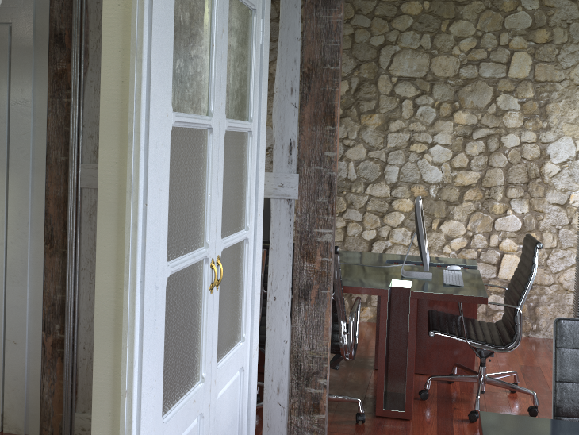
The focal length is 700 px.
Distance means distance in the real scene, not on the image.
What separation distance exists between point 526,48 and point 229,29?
155 inches

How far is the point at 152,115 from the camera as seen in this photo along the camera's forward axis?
1.78 meters

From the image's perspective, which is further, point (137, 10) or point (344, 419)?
point (344, 419)

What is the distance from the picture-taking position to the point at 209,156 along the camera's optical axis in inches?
91.3

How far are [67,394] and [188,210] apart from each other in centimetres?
185

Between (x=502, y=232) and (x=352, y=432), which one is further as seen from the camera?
(x=502, y=232)

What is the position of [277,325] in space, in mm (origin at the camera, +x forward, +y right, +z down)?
(3343, -58, 503)

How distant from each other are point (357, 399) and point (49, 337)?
1670 mm

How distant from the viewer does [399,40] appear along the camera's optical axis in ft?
19.3

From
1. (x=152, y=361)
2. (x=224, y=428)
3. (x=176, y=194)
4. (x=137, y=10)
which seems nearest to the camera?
(x=137, y=10)

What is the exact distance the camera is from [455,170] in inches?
232

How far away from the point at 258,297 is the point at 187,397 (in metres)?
0.82

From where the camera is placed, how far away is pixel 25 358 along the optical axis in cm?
362

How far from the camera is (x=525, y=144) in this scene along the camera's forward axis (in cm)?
576

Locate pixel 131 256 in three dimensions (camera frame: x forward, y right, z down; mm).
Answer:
(1796, -402, 99)

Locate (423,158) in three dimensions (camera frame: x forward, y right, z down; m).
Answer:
(5.93, 1.13, -0.50)

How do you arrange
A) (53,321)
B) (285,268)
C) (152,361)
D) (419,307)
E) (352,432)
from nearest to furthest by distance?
(152,361)
(285,268)
(53,321)
(352,432)
(419,307)

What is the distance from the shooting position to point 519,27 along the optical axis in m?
5.67

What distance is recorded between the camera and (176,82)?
1999mm

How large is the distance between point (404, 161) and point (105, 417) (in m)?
4.48

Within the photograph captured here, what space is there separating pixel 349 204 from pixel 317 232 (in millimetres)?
2887

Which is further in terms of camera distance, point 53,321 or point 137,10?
point 53,321

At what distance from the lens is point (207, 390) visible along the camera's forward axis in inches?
95.7
